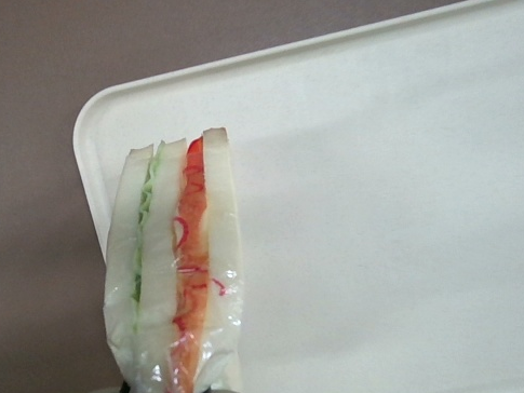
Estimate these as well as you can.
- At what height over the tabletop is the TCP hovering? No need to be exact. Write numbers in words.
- Thirteen centimetres
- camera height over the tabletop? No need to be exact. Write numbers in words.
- Twenty-seven centimetres
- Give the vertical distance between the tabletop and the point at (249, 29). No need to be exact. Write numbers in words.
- Zero centimetres
